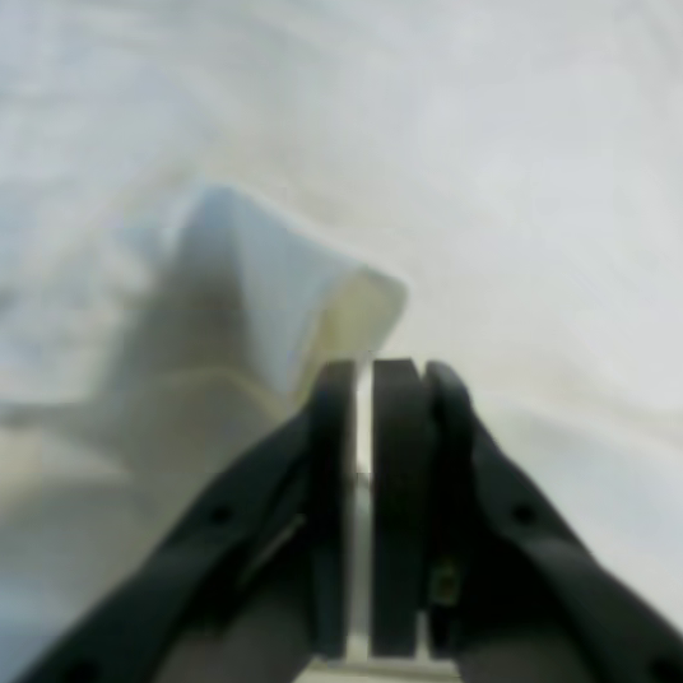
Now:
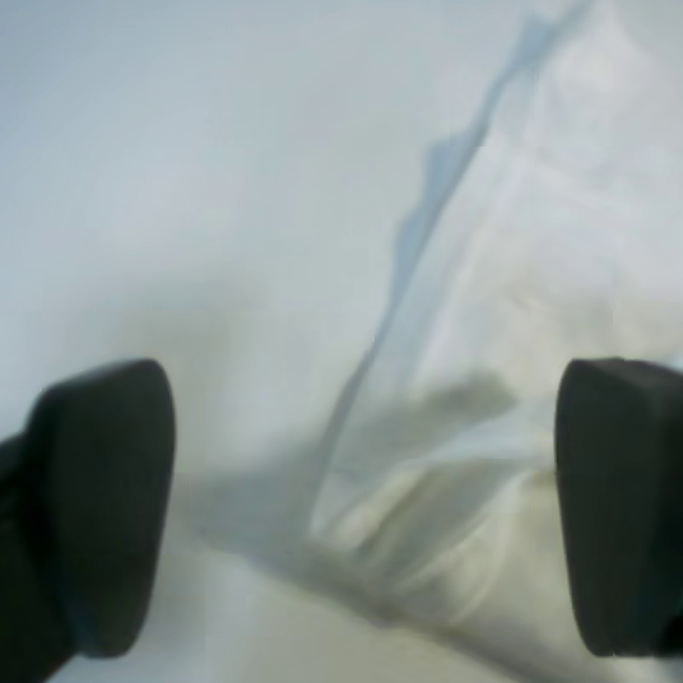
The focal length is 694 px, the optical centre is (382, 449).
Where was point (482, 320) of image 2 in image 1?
[30, 230]
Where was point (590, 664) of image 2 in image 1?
hidden
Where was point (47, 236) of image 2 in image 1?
out of view
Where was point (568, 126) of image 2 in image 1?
out of view
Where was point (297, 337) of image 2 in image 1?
out of view
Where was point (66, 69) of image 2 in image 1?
out of view
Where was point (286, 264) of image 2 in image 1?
out of view
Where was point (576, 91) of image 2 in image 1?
out of view
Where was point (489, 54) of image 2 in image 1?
out of view
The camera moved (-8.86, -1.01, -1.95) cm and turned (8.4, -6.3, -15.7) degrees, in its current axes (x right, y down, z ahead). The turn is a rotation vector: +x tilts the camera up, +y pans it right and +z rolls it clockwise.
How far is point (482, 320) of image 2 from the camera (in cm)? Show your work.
Match in image 1: (30, 230)
Lens distortion: small
Without the rotation = (30, 230) rotated by (-8.4, 6.3, 15.7) degrees = (185, 274)
Parallax in x = 185 - 482 = -297 px
Pixels from centre = 185 - 382 = -197 px
Depth = (focal length * move right - pixels from centre * move ahead) / parallax = (694 * (-8.86) - (-197) * (-1.95)) / (-297) = (-6148.84 - 384.15) / (-297) = -6532.99 / (-297) = 22.0 cm
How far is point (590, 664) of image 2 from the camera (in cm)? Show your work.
Match in image 1: hidden, so can't triangulate
Depth by eye: about 17.6 cm
